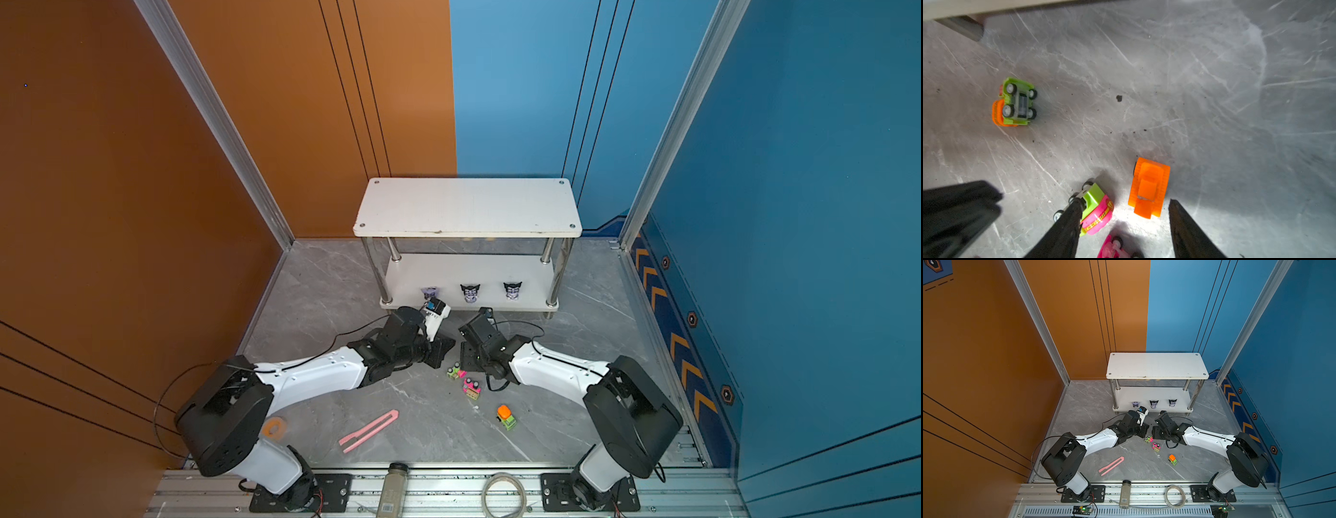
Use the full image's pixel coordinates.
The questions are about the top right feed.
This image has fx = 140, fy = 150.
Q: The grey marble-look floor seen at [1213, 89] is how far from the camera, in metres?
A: About 0.130 m from the camera.
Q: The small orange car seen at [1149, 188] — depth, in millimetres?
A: I'd estimate 109 mm.
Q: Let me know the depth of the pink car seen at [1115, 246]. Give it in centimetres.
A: 13.2 cm, roughly.
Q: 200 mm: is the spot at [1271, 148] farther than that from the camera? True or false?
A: False
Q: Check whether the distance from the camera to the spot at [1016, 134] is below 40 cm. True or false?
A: True
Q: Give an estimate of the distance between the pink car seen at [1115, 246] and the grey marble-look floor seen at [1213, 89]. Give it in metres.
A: Just about 0.160 m.
